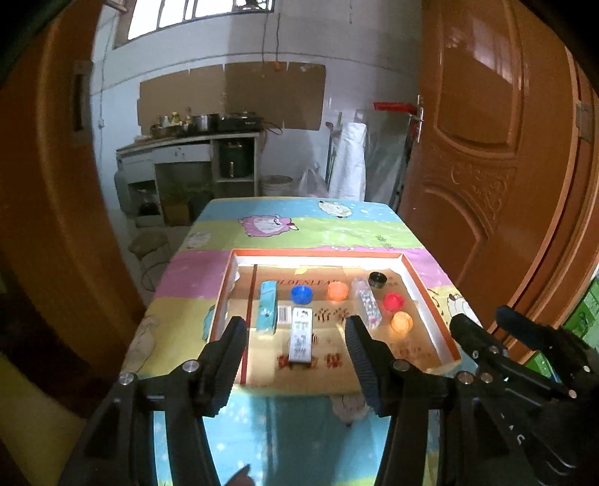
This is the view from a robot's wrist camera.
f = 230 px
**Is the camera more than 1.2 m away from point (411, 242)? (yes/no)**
no

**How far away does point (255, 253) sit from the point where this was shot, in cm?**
around 36.8 cm

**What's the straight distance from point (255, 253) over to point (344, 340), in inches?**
around 7.7 in

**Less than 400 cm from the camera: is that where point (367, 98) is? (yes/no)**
yes

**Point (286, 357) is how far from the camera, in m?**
around 0.248 m

